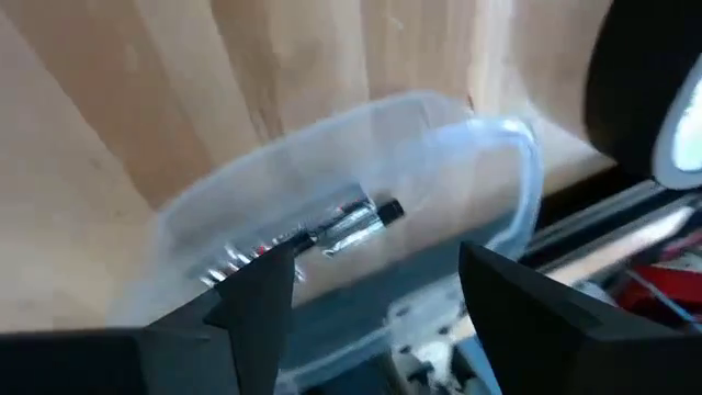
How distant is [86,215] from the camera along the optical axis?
0.119 meters

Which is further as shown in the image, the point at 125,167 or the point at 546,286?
the point at 125,167

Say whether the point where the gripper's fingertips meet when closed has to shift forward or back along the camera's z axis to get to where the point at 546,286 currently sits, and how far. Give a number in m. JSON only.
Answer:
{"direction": "back", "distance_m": 0.035}

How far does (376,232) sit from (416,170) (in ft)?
0.125

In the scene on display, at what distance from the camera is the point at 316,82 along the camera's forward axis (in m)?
0.121

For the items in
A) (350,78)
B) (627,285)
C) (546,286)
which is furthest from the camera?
(627,285)

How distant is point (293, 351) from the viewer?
18.9 centimetres

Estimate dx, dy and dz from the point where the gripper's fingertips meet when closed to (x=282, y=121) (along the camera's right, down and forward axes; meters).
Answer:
(-0.035, -0.046, 0.016)

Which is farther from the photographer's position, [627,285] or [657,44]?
[627,285]

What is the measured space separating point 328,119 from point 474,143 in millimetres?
79

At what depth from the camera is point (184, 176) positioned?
4.89 inches

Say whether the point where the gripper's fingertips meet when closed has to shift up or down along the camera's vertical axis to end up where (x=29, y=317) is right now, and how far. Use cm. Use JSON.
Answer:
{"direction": "down", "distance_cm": 2.7}

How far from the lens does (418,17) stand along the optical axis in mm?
121

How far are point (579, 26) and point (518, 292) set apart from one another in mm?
136

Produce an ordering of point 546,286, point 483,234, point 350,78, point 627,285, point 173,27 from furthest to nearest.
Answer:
point 627,285 > point 483,234 > point 350,78 > point 173,27 > point 546,286

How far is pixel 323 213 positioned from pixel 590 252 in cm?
24.9

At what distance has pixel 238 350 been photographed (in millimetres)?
65

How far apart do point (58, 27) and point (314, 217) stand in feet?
0.347

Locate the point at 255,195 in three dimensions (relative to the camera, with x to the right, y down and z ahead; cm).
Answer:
(-3.8, -0.1, 14.1)

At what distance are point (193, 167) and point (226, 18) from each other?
5.1 centimetres

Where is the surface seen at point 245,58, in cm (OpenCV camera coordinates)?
(-3.2, -4.2, 10.7)

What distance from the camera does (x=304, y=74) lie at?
118 millimetres

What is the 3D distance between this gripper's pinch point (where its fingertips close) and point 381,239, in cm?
8.3

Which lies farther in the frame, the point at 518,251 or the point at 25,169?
the point at 518,251

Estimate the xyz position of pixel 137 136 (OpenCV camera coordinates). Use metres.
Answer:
(-0.066, -0.019, 0.109)

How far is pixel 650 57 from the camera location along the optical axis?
143 millimetres

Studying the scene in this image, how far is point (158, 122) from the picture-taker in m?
0.109
